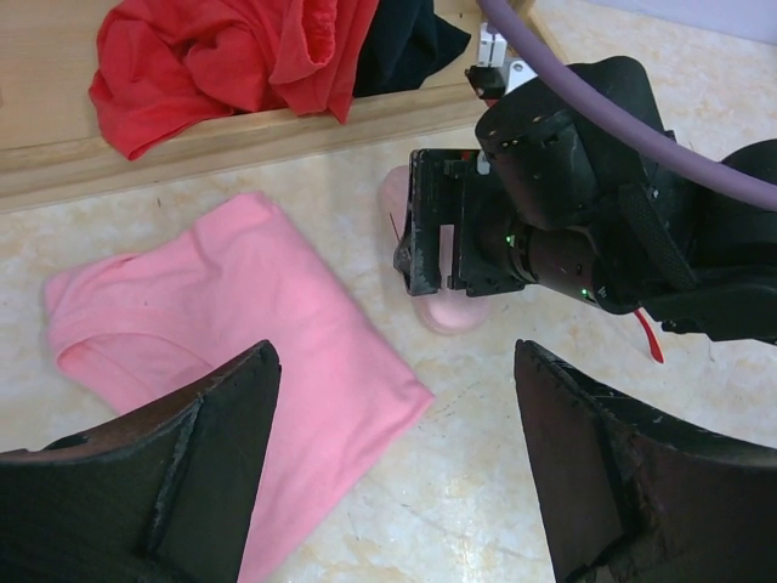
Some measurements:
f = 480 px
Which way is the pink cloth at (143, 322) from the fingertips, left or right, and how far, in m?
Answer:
0.181 to the left
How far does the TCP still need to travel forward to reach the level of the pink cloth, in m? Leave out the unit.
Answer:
0.117
